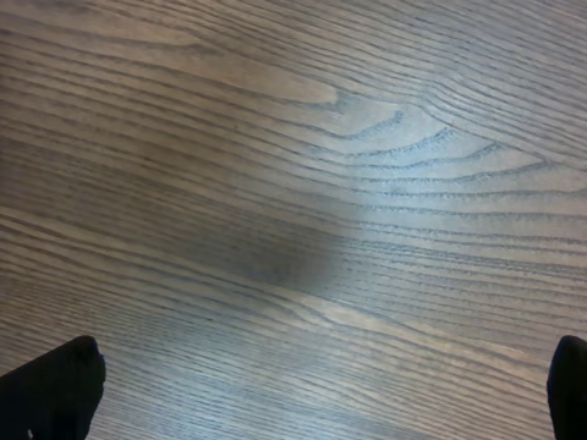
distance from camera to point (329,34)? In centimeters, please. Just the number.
22.3
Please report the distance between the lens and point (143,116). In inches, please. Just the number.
9.0
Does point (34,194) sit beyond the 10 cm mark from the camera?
yes
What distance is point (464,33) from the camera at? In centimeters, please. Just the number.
22.4
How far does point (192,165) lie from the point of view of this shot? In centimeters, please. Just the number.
23.3
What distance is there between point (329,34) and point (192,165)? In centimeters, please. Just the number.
10.8
